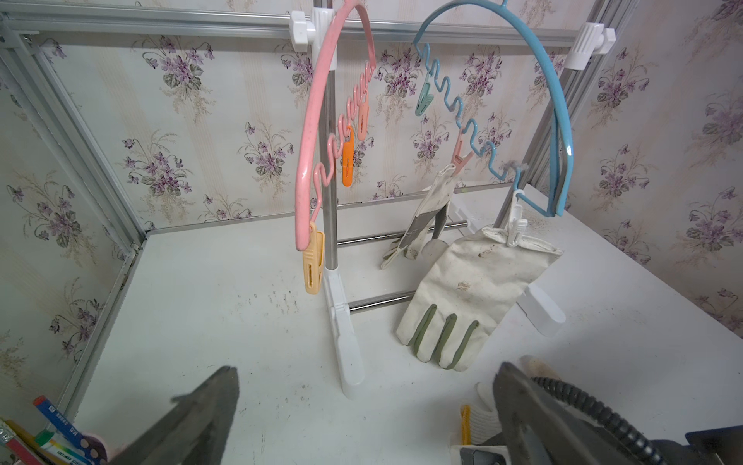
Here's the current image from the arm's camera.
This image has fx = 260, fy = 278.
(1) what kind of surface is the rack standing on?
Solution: White flat tabletop
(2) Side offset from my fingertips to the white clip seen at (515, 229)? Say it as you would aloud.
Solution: right: nineteen centimetres
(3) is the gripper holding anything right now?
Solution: No, there's nothing between the dark gripper fingers.
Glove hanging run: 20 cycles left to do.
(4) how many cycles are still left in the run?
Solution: There are 20 cycles left.
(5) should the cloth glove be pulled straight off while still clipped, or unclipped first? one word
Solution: Unclipped
